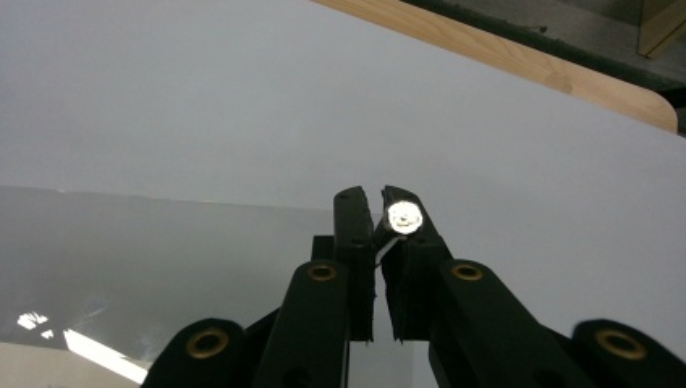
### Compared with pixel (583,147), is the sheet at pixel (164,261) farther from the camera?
No

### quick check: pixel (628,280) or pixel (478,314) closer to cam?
Pixel (478,314)

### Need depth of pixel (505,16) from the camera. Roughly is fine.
Roughly 1.18 meters

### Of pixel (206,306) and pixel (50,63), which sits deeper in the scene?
Pixel (50,63)

